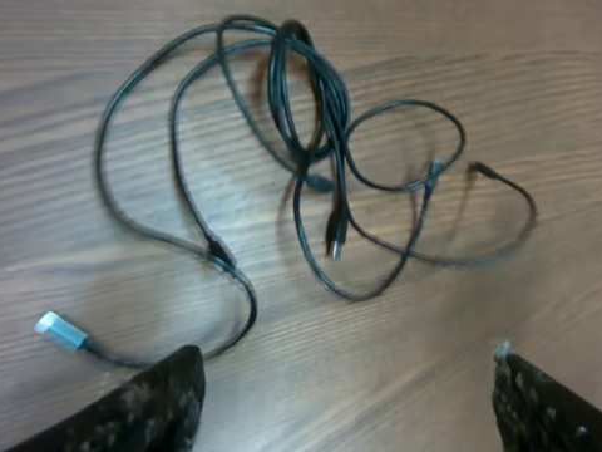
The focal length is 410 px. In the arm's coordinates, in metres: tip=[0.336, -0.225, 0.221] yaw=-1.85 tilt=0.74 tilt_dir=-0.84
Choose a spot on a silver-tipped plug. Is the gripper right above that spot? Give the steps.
Silver-tipped plug: at (55, 328)
Spot straight below the gripper: (217, 314)
Error right in the image ~ -0.098 m
Error up in the image ~ -0.007 m
Image right, in the arm's axes = (cos(yaw), sin(yaw)) = (cos(-1.85), sin(-1.85)) = (-0.276, -0.961)
Image up, in the arm's axes = (-sin(yaw), cos(yaw)) = (0.961, -0.276)
Move = error right * image right + error up * image up = -0.098 * (-0.276, -0.961) + (-0.007) * (0.961, -0.276) = (0.020, 0.096) m
Goal = tip + move = (0.336, -0.225) + (0.020, 0.096) = (0.356, -0.129) m
Distance to move = sqrt(0.020**2 + 0.096**2) = 0.098 m
Lined up (within 0.02 m)? 0.098 >= 0.02, so no
